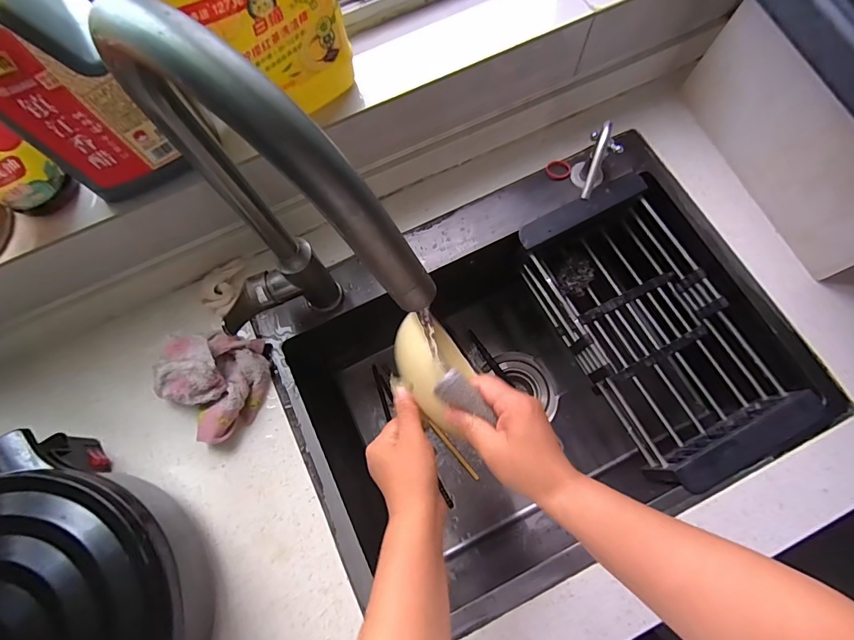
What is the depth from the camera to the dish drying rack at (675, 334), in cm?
57.7
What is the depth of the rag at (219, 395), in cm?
49.9
